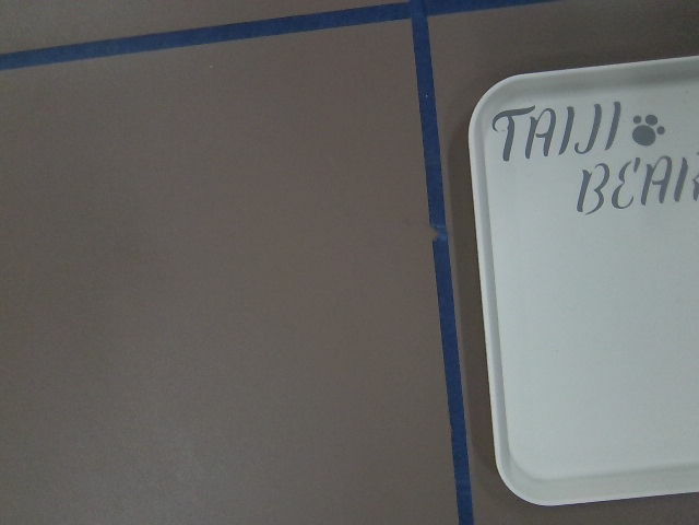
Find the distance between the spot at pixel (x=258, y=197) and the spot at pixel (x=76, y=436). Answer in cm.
20.1 centimeters
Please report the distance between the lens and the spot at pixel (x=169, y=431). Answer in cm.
33.6 centimeters
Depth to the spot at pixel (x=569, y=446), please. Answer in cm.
32.6 centimeters
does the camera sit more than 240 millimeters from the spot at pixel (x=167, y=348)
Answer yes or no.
yes
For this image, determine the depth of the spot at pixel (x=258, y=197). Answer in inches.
12.6 inches
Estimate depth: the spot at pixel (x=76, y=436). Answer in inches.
13.3 inches
